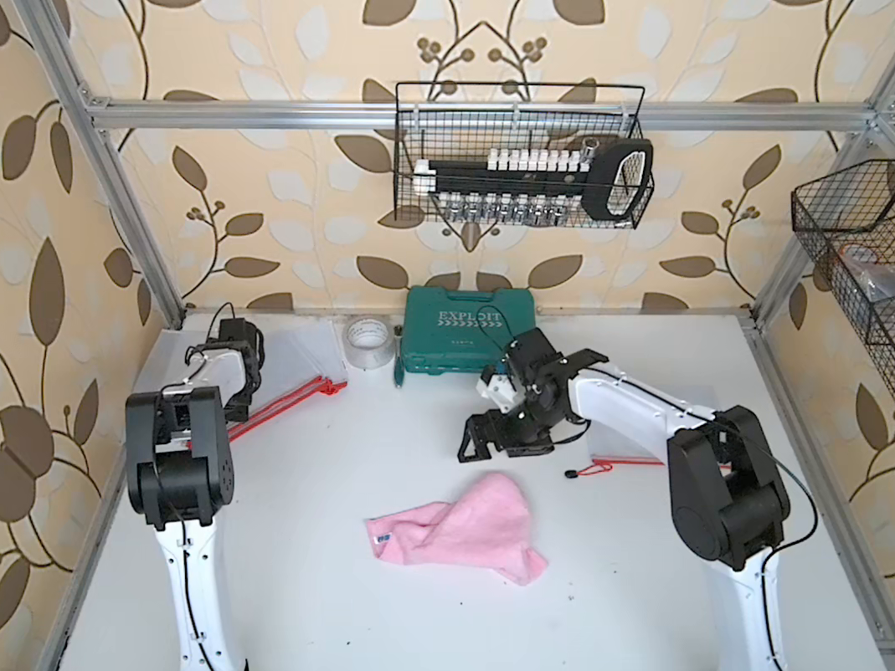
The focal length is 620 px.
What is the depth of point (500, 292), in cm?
120.4
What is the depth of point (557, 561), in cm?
91.3
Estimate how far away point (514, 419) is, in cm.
87.8
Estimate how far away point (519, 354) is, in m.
0.856
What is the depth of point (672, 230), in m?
1.114
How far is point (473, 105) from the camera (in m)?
0.925
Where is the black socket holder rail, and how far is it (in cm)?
(528, 185), 85.7 cm
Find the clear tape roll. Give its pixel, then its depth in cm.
(368, 342), 117.8 cm
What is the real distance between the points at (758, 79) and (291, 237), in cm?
78.9
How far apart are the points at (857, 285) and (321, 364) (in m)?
0.820
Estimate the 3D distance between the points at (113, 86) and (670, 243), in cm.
95.5
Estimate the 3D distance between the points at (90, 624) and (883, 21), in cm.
138.8
